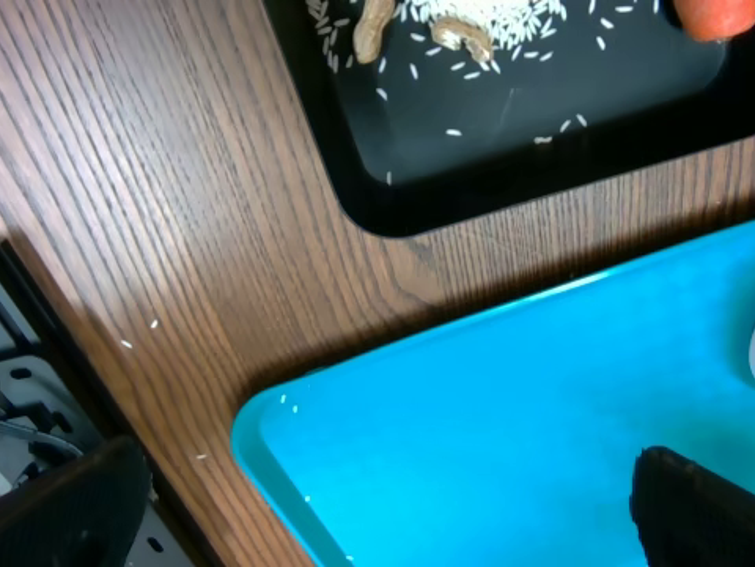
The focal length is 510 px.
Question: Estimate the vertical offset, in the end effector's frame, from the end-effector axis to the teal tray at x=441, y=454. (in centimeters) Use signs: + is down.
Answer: 17.1

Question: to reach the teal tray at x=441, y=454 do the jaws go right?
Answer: yep

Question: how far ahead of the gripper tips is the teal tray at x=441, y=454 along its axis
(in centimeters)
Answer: 17.8

